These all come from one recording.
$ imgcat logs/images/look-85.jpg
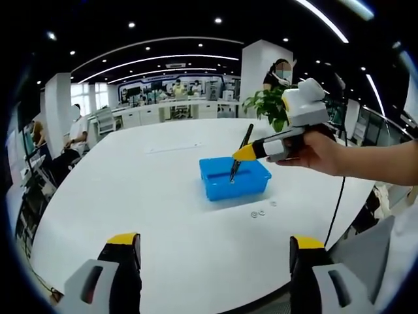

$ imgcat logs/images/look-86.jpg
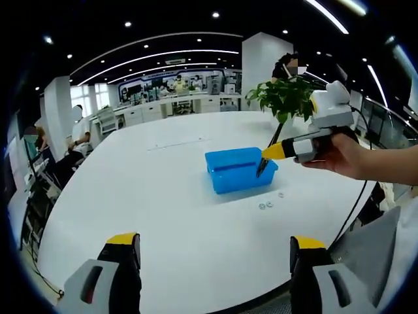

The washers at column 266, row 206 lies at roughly 286 mm from the camera.
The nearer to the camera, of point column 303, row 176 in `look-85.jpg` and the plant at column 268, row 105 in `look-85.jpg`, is point column 303, row 176 in `look-85.jpg`.
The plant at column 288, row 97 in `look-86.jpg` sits 523 mm from the camera.
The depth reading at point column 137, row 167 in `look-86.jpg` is 426 mm.
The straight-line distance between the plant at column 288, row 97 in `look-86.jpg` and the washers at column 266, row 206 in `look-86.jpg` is 530 mm.
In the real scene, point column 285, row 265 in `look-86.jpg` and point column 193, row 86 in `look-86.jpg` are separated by 5035 mm, point to point.
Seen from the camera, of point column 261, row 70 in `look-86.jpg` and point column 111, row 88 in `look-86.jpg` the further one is point column 111, row 88 in `look-86.jpg`.
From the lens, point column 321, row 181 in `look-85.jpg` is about 395 mm away.
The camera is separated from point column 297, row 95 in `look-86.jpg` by 508 mm.
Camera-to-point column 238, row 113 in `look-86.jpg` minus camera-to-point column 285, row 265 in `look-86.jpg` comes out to 860 mm.
